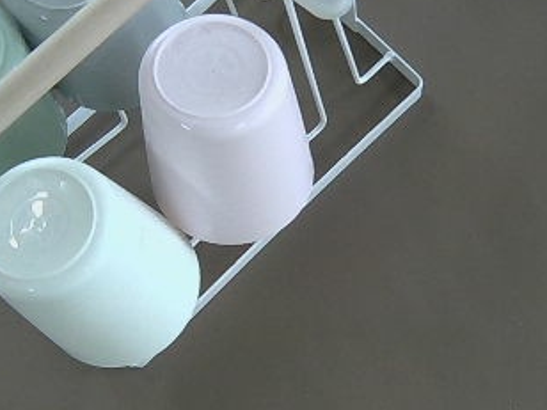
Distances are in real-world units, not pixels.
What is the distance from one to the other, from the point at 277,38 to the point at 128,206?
0.203 m

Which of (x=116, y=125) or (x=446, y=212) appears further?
(x=116, y=125)

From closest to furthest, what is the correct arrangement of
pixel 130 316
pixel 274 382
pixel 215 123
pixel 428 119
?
pixel 215 123
pixel 130 316
pixel 274 382
pixel 428 119

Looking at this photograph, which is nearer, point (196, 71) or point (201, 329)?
point (196, 71)

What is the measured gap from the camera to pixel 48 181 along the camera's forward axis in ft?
1.034

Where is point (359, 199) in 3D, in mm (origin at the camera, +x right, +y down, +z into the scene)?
(48, -3, 464)

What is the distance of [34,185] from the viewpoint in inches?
12.43

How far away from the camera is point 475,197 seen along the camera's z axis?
1.498ft

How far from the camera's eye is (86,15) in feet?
1.032

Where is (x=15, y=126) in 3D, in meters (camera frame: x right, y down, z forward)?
(-0.108, -0.032, 0.364)

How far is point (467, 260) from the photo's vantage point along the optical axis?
44.8cm

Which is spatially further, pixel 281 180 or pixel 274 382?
pixel 274 382

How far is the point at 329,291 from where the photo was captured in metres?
0.452

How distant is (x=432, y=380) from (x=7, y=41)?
0.263 metres

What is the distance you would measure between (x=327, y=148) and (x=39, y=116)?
163mm

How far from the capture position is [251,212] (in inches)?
13.97

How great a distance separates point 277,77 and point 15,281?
0.399 ft

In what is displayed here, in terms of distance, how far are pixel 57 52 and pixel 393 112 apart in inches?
8.40

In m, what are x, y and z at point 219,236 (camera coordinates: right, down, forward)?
(-0.024, 0.014, 0.370)

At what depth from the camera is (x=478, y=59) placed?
1.566 ft

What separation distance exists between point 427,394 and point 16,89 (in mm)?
255

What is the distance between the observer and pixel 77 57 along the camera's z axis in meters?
0.316

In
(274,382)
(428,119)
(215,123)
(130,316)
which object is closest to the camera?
(215,123)
